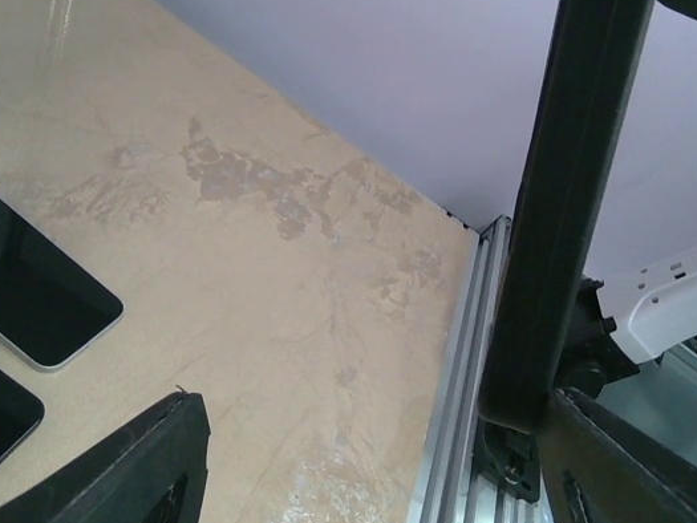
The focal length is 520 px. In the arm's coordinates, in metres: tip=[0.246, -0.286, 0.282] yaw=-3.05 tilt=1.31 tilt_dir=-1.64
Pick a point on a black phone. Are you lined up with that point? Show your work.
Black phone: pixel (0, 268)
Going straight down, the gripper lands: below the picture
Gap right in the picture ≈ -0.134 m
Gap up in the picture ≈ 0.188 m
Picture right, in the arm's axes = (cos(yaw), sin(yaw)) = (cos(-3.05), sin(-3.05)) = (-0.996, -0.091)
Picture up, in the arm's axes = (-sin(yaw), cos(yaw)) = (0.091, -0.996)
Move = gap right × picture right + gap up × picture up = -0.134 × (-0.996, -0.091) + 0.188 × (0.091, -0.996) = (0.151, -0.175) m
Target = tip + move = (0.246, -0.286) + (0.151, -0.175) = (0.397, -0.461) m
Distance to move = √(0.151² + (-0.175)²) = 0.231 m
Lined up (within 0.02 m)? 0.231 ≥ 0.02, so no
